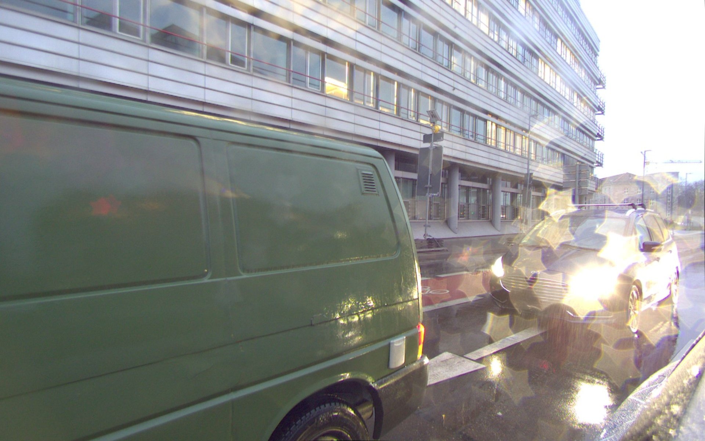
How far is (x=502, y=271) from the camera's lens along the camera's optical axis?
560 cm

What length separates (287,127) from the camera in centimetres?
171

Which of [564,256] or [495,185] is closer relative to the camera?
[564,256]

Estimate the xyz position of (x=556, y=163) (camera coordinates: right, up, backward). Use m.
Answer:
(18.62, 4.53, -32.59)

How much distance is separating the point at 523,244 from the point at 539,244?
34cm

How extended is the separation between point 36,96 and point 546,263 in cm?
556

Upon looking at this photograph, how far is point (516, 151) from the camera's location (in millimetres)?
25580

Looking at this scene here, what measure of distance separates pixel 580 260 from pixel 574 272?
27 centimetres

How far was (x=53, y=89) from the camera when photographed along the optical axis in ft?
3.71

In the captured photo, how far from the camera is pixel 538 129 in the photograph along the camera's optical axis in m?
28.5

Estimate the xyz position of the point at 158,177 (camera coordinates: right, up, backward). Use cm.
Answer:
(-67, 13, -129)

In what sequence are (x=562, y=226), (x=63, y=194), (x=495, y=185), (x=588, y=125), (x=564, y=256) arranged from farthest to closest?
(x=588, y=125) → (x=495, y=185) → (x=562, y=226) → (x=564, y=256) → (x=63, y=194)

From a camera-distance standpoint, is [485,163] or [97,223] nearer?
[97,223]

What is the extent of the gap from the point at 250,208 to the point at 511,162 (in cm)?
2676

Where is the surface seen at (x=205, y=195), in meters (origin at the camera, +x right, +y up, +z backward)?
(-0.49, 0.07, -1.26)

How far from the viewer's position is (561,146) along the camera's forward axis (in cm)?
3308

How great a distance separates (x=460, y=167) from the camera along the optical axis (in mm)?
22894

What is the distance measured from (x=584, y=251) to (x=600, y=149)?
48.2 m

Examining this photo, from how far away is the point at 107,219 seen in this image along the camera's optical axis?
107 cm

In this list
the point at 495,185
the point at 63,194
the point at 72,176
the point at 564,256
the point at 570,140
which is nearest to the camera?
the point at 72,176

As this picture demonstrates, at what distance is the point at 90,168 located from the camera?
117 centimetres

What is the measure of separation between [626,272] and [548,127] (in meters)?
29.8
